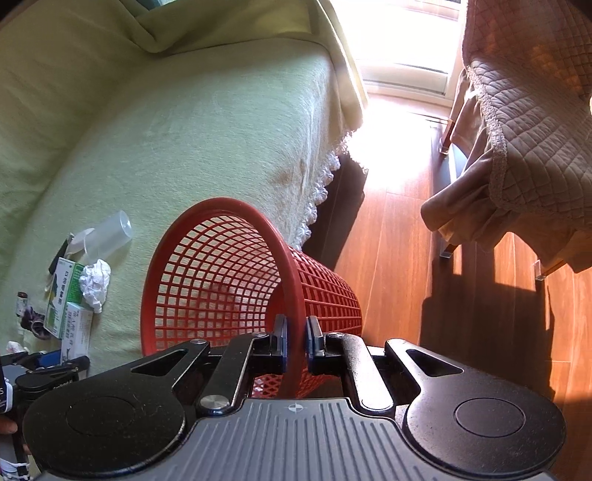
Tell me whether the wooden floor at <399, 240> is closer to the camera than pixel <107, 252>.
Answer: No
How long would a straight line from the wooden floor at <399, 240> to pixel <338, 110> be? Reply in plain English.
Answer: My estimate is 381 mm.
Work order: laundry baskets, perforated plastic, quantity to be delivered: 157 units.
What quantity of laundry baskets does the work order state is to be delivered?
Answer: The work order states that 157 units are to be delivered.
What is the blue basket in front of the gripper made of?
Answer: The basket is red rather than blue, and it appears to be made of plastic.
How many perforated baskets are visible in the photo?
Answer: One basket.
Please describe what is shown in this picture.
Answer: A black gripper holds the rim of a red perforated plastic basket beside a sofa or bed draped in pale green fabric, with small items lying on the fabric, and a brown quilted cover hangs over furniture on a sunlit wooden floor.
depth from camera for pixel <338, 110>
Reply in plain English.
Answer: 597 mm, roughly.
